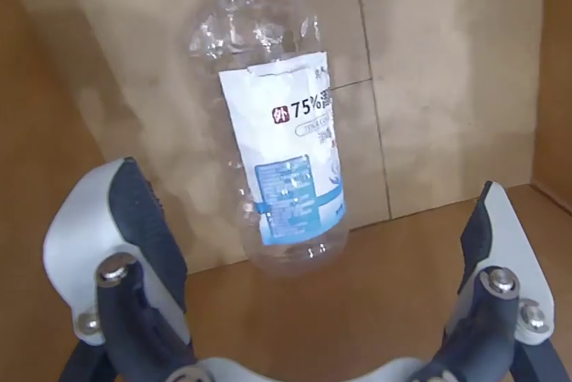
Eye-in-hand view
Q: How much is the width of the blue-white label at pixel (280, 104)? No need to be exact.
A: 5 cm
